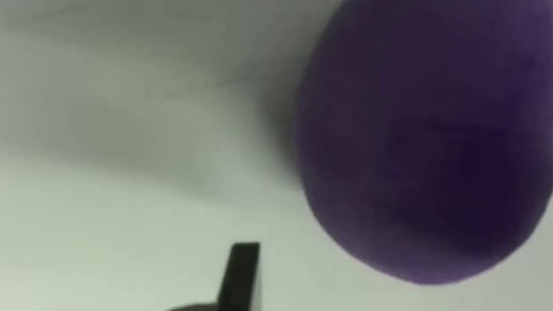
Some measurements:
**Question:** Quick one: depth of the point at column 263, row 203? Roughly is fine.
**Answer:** about 8 inches

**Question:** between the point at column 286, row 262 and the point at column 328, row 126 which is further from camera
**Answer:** the point at column 286, row 262

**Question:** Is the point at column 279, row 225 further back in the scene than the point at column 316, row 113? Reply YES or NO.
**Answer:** YES

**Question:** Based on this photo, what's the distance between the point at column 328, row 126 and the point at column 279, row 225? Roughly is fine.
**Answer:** about 2 inches

